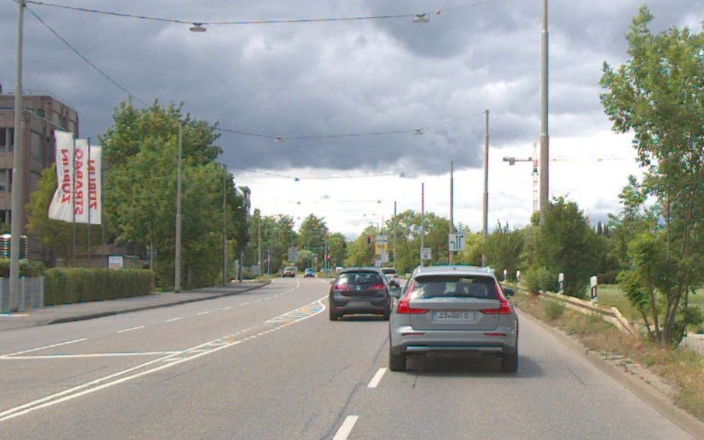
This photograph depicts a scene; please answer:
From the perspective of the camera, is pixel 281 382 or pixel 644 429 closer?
pixel 644 429

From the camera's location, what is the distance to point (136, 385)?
54.1 feet

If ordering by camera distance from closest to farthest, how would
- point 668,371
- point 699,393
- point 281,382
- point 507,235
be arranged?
1. point 699,393
2. point 668,371
3. point 281,382
4. point 507,235

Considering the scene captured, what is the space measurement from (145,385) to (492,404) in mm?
4913

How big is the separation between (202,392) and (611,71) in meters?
8.69

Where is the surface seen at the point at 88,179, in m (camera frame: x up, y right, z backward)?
(1.89, -13.08, -64.60)

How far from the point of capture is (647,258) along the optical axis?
18909 mm

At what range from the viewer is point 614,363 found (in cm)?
1809

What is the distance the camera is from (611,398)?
14.7 m

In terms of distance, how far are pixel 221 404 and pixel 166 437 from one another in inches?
106

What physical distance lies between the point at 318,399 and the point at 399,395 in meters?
1.05

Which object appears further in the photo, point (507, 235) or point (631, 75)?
point (507, 235)

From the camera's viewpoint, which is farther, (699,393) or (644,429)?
(699,393)

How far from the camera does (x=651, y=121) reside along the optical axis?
18008 millimetres

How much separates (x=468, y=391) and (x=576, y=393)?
4.40 feet

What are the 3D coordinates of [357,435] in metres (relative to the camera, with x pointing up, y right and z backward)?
(-1.87, 0.06, -11.38)

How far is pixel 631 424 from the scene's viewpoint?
12.3 metres

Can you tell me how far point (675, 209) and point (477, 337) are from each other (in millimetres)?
3931

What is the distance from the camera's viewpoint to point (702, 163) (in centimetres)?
2070

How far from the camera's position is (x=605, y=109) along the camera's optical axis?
19.5 meters

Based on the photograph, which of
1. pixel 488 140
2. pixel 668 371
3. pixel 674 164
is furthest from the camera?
pixel 488 140

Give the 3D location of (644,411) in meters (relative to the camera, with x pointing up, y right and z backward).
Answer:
(-1.99, 3.18, -13.38)

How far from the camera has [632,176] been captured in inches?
814
